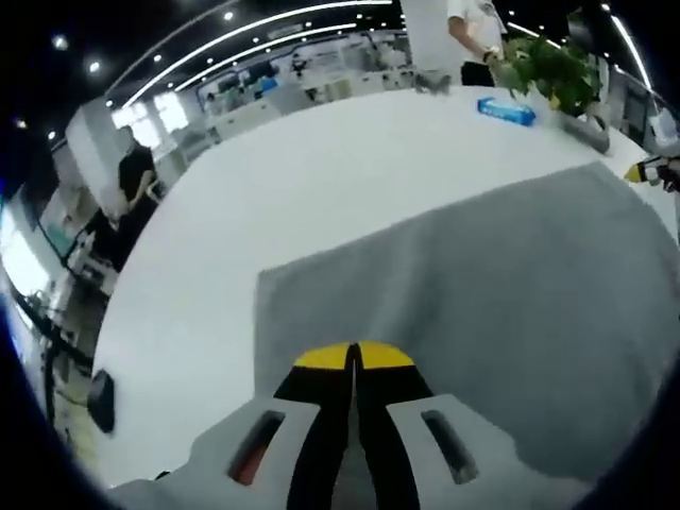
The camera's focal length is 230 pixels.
- how far between the grey towel at (499, 287) and the white worktop at (287, 181)
Measure in centimeters. Reply in plain English.
- The distance of the grey towel at (499, 287) from the white worktop at (287, 181) is about 32.5 cm.
- how far between the spot at (514, 273) and the spot at (281, 157)
Measure in centimeters. Reply in plain English.
- The distance of the spot at (514, 273) from the spot at (281, 157) is about 45.1 cm.
- how far between the spot at (298, 300) and the spot at (224, 413)
Measure in centimeters. Reply in plain English.
- The distance of the spot at (298, 300) from the spot at (224, 413) is about 11.9 cm.
- how far between the spot at (345, 296) and the spot at (284, 101)
Measure in centimeters. Reply in plain English.
- The distance of the spot at (345, 296) from the spot at (284, 101) is about 138.2 cm.
- Which is closest to the camera between the spot at (281, 157) and the white worktop at (287, 181)? Reply in plain English.
- Looking at the spot at (281, 157) and the white worktop at (287, 181), the camera sits closer to the white worktop at (287, 181).
